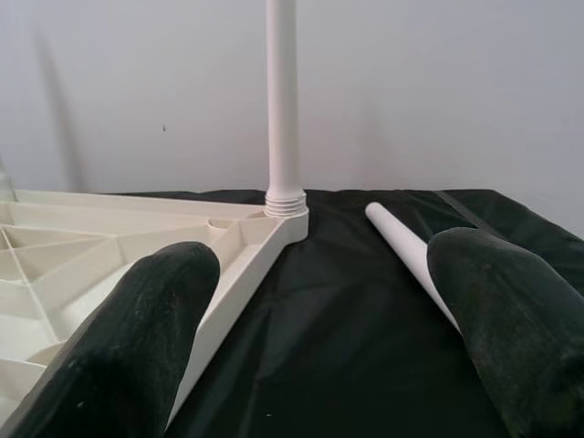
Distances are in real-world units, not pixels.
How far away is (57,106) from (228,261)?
508mm

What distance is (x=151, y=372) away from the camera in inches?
2.52

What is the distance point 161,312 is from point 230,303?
21.8 cm

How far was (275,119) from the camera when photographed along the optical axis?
40.2 centimetres

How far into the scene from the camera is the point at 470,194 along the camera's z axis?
1.889 feet

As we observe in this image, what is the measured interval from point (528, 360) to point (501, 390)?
12 millimetres

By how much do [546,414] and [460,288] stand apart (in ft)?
0.10

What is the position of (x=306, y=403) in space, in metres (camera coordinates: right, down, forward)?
(0.008, 0.101, 0.197)

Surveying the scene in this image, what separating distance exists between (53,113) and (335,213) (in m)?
0.54

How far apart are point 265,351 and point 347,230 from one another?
0.784ft

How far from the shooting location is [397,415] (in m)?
0.19

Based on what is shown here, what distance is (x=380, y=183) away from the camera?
0.62m

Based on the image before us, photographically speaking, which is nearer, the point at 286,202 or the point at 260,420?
the point at 260,420

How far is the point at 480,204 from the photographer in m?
0.54

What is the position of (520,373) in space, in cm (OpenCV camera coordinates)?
(4.1, 2.8, 6.5)

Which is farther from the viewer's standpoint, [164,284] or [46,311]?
[46,311]

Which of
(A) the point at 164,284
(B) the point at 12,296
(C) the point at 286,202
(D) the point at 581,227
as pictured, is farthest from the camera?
(D) the point at 581,227

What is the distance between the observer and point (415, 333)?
0.25 metres

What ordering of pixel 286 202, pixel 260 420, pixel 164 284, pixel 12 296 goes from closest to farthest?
pixel 164 284 < pixel 260 420 < pixel 12 296 < pixel 286 202

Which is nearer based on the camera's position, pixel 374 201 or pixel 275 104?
pixel 275 104

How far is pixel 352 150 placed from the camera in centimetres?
61.0

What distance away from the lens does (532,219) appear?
1.572ft

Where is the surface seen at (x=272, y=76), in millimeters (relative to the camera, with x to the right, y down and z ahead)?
(-21, -147, 388)
